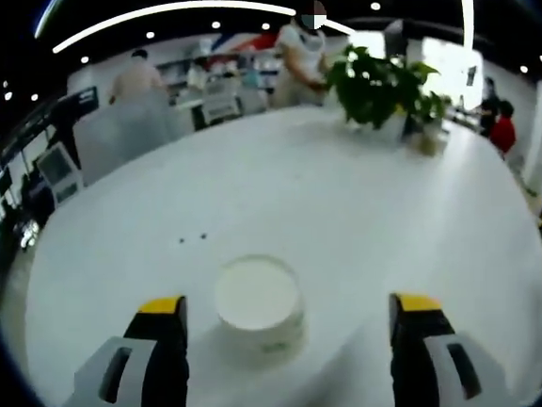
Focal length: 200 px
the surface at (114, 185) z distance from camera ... 0.473 metres
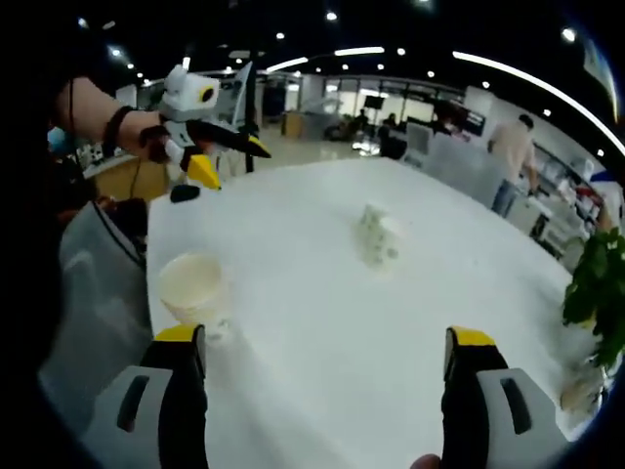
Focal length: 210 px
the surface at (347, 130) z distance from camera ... 5.028 metres
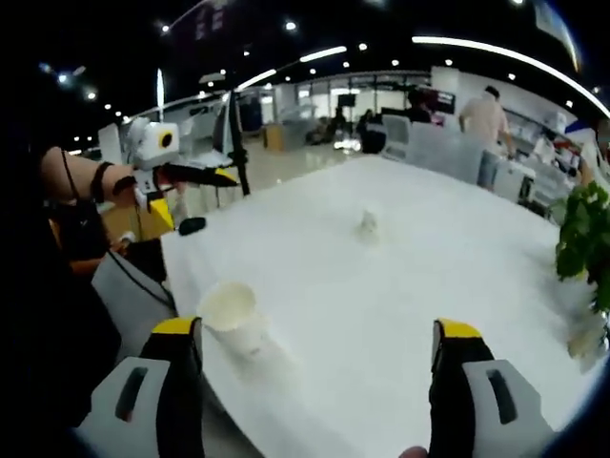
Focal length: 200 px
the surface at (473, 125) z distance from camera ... 1.555 metres
